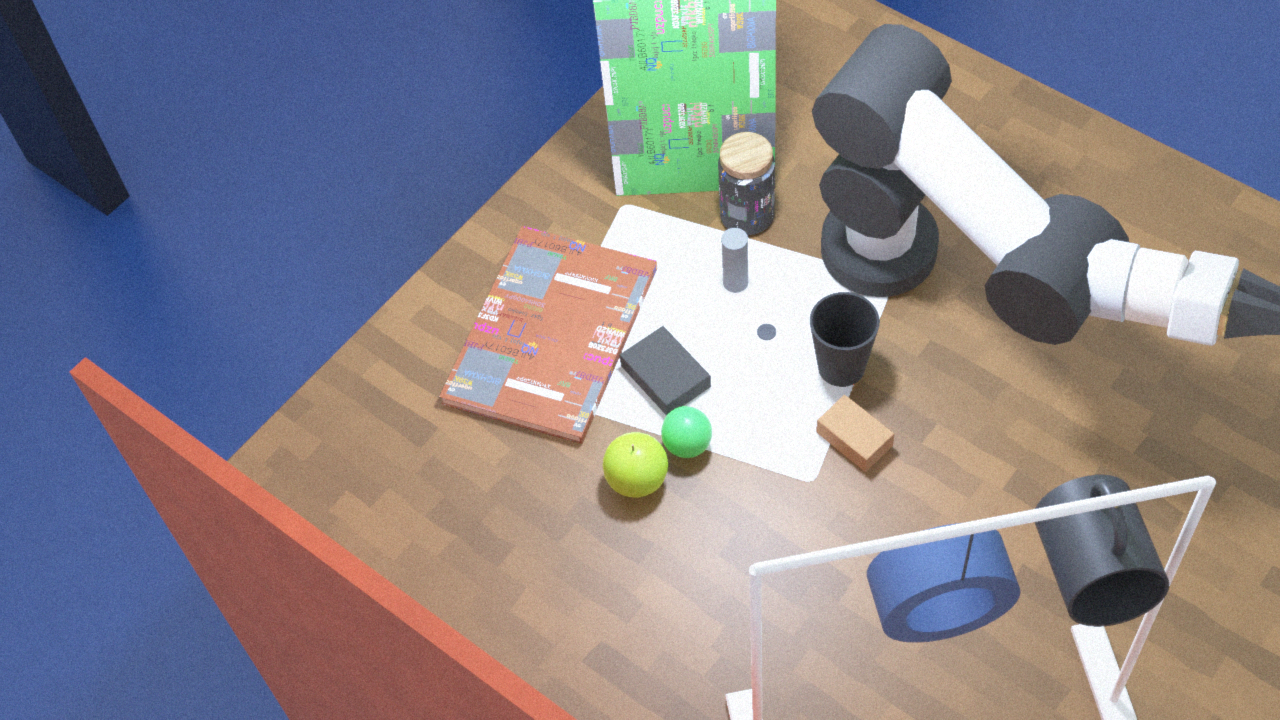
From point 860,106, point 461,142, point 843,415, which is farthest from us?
point 461,142

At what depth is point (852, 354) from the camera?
180.4cm

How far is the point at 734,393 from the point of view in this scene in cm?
187.9

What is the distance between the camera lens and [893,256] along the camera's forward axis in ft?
6.284

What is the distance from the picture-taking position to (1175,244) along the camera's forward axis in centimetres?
194.9

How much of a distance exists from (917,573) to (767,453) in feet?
1.558

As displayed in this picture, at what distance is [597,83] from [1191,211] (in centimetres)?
145.9

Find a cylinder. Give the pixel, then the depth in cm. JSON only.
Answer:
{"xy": [735, 260], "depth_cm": 189.7}

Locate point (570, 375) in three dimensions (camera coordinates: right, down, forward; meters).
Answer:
(-0.075, 0.017, 1.886)

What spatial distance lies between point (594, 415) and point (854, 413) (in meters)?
0.277

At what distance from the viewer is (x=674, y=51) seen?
183.0 centimetres

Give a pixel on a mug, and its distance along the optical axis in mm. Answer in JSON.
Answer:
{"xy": [1102, 554], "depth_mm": 1320}

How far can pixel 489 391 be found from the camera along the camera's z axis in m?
1.881

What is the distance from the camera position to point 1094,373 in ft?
6.120

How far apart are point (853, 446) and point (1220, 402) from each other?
1.293 feet

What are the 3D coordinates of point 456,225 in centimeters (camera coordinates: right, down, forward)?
(-32.0, -23.5, 304.8)

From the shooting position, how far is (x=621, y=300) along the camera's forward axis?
1935 mm

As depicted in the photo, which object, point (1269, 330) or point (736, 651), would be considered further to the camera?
point (736, 651)

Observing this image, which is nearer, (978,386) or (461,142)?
(978,386)
